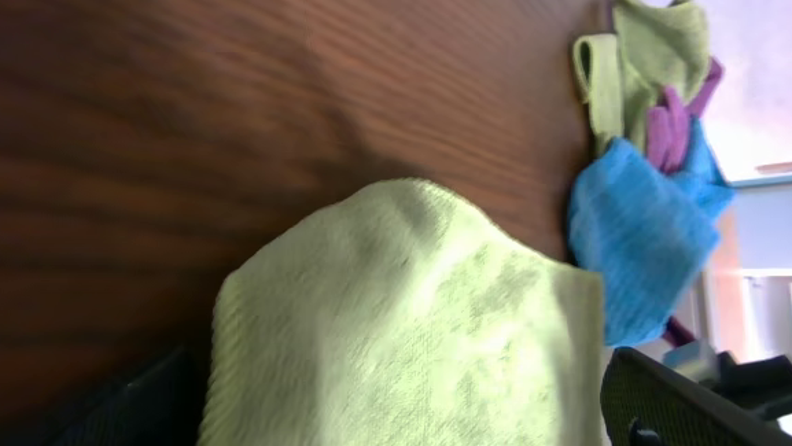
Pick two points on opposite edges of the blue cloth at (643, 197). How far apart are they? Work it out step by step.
Actual span ~ 13.5 cm
Edges: (621, 138), (679, 295)
Apparent span = sqrt((679 - 621)**2 + (295 - 138)**2) = 167 px
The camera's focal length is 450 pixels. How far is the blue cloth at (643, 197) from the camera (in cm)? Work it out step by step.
Distance from the camera = focal length * actual span / apparent span = 450 * 13.5 / 167 = 36.4 cm
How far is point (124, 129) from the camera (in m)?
0.09
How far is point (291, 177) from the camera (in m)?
0.13
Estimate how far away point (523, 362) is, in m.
0.22
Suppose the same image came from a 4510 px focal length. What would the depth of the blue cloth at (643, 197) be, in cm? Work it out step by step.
Distance from the camera = focal length * actual span / apparent span = 4510 * 13.5 / 167 = 364.6 cm
